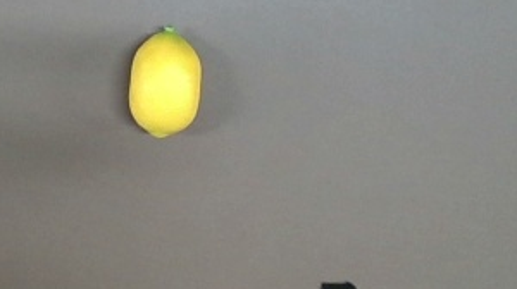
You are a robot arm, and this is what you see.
1. Suppose the image is cut down the middle and the two halves trade places. Would the lemon seen at [162, 98] then sit in the left-hand half?
A: yes
B: no
B
2. If x were measured leftward from the right edge, which of the lemon seen at [162, 98] and the image centre would have the higher x, the centre or the object?
A: the centre
B: the object
B
